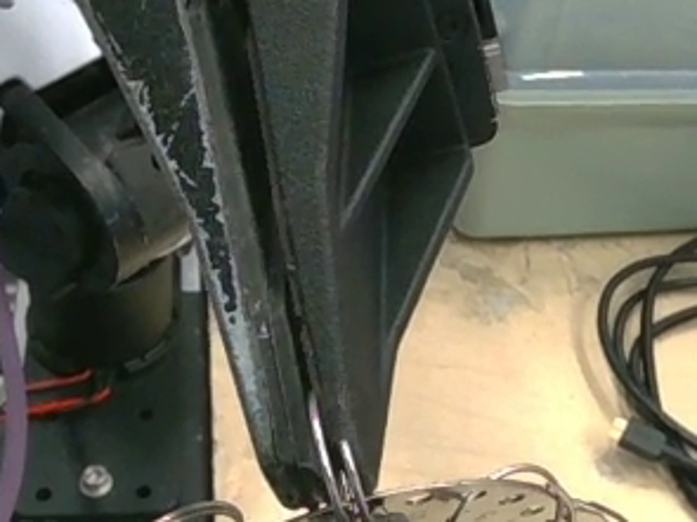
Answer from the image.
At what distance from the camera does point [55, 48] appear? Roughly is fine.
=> The estimated depth of point [55, 48] from the camera is 39 centimeters.
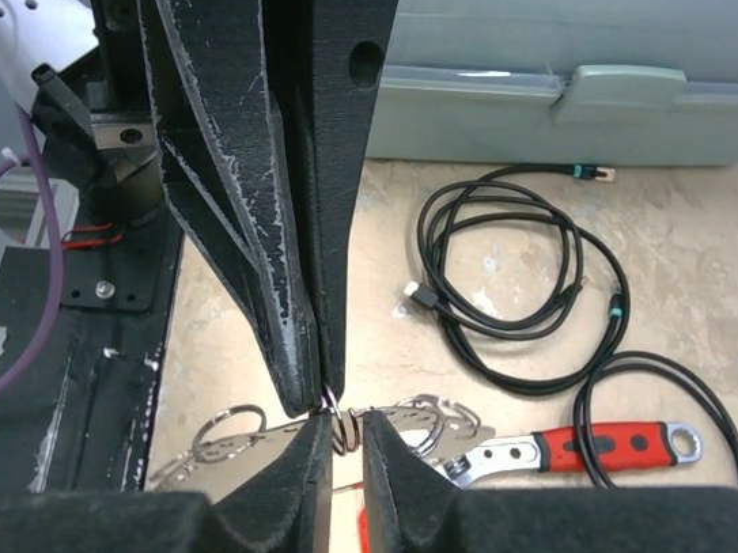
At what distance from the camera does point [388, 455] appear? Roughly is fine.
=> The estimated depth of point [388, 455] from the camera is 10 centimeters.
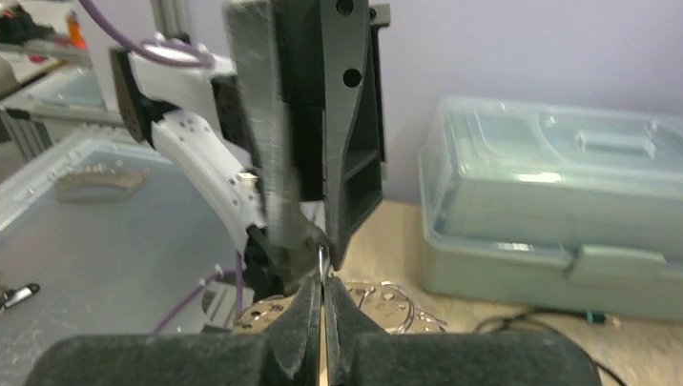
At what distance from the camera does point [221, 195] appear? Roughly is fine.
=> The estimated depth of point [221, 195] from the camera is 46 centimeters.
